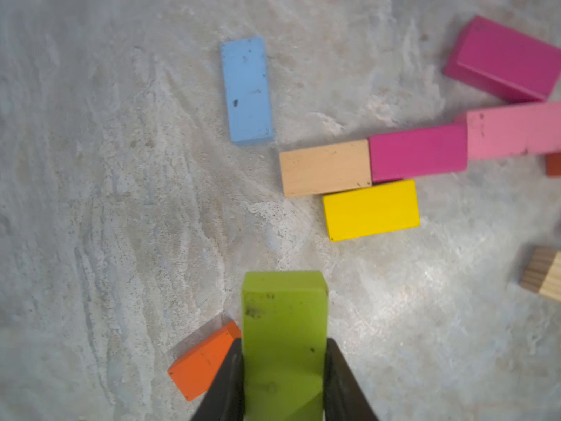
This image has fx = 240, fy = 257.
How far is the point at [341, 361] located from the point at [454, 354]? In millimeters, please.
156mm
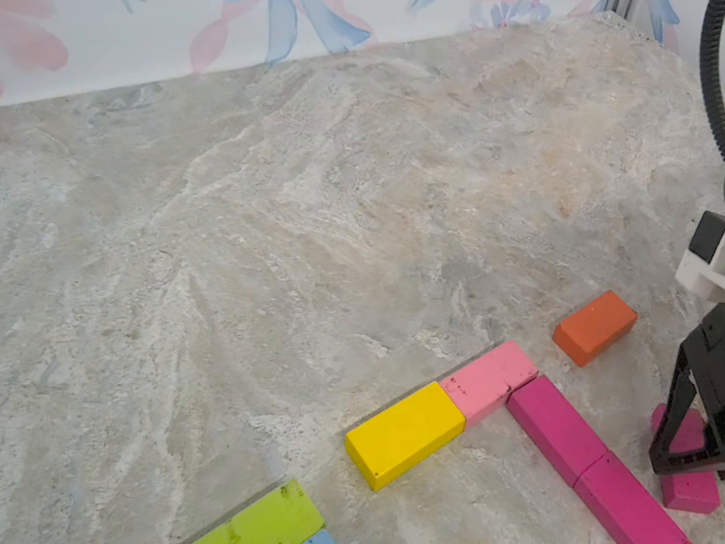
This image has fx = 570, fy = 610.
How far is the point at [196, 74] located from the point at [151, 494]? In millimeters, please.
363mm
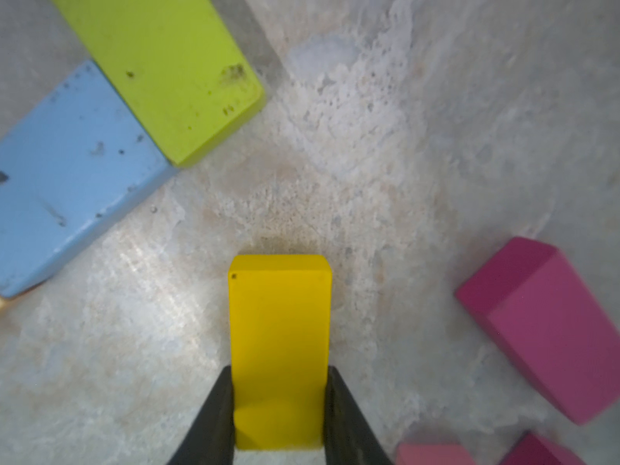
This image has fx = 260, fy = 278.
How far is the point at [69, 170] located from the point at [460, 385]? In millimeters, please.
150mm
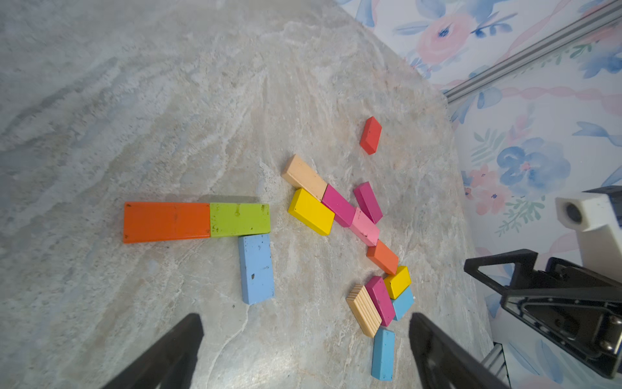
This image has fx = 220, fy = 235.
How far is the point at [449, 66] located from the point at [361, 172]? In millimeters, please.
502mm
